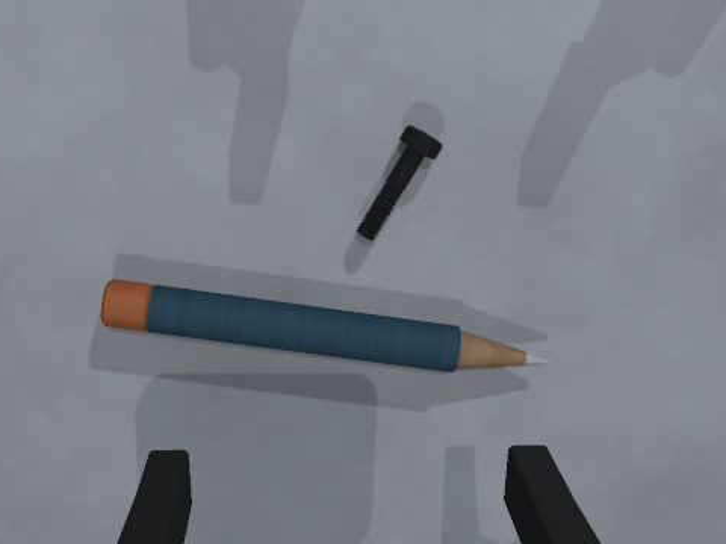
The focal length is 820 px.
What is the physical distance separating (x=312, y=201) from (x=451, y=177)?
1.58 inches

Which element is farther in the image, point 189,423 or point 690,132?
point 189,423

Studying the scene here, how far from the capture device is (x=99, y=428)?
0.834 feet

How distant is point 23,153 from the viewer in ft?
0.736

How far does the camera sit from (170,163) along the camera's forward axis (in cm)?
22.8

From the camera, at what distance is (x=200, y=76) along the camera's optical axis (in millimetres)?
220

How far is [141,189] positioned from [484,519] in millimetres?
153

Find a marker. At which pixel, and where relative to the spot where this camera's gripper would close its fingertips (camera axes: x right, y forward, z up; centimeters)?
(301, 328), offset (-1.4, 5.3, 2.9)

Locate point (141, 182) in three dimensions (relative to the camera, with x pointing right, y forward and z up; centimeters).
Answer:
(-6.3, 22.9, 2.6)

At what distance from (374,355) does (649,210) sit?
0.089 metres

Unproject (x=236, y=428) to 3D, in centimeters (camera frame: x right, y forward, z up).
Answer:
(-4.0, 25.7, -5.0)

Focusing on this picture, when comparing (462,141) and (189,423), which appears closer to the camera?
(462,141)

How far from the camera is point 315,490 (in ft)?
0.872

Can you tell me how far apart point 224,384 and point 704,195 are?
0.152 meters

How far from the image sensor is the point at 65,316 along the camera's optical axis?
24.1 centimetres

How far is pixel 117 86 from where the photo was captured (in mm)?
220

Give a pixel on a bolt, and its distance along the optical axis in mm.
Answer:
[400,179], 224 mm

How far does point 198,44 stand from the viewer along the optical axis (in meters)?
0.217
